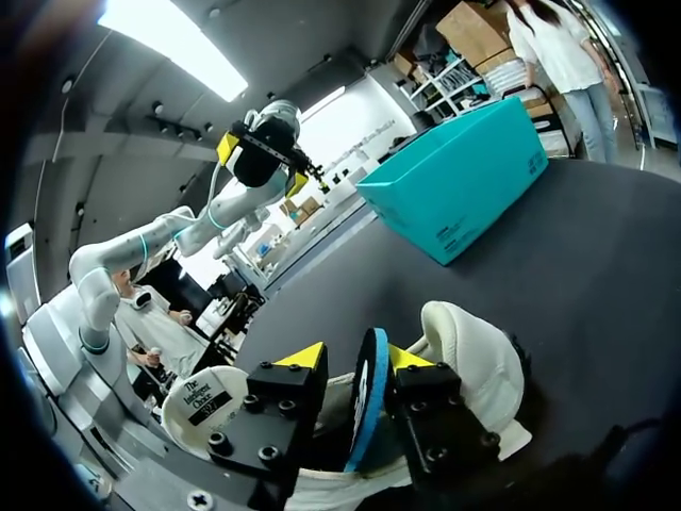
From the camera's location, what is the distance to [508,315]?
0.17 meters

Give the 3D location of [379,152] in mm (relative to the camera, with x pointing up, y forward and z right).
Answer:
(2295, 4280, 506)

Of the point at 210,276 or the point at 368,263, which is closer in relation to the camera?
the point at 368,263

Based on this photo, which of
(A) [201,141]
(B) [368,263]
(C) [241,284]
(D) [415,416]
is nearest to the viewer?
(D) [415,416]

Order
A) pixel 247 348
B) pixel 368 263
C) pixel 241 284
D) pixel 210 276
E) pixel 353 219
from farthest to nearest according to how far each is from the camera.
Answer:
pixel 210 276 > pixel 241 284 > pixel 353 219 > pixel 247 348 > pixel 368 263

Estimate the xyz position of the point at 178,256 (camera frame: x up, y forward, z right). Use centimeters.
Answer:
(16.0, 436.6, -447.4)

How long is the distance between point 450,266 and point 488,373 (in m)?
0.23

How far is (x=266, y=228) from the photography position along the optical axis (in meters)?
4.56

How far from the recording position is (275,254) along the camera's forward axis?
4.41 meters

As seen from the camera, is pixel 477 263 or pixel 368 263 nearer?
pixel 477 263

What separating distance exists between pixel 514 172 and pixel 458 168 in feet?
0.38

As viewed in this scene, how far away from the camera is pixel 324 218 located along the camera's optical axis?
182.6cm

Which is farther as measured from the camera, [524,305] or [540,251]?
[540,251]

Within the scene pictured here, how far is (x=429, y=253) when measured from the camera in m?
0.34

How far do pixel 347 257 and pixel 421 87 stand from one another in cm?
431.1

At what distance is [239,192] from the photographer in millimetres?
499

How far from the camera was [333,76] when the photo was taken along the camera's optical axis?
361.3 cm

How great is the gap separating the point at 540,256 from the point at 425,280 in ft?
0.55

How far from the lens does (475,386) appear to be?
7.4cm

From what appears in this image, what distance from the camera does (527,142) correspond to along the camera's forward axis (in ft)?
0.81

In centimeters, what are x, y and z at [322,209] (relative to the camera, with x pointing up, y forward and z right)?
(106.0, 435.0, -64.2)

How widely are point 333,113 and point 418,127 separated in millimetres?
1801

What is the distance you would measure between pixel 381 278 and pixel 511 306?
254 millimetres
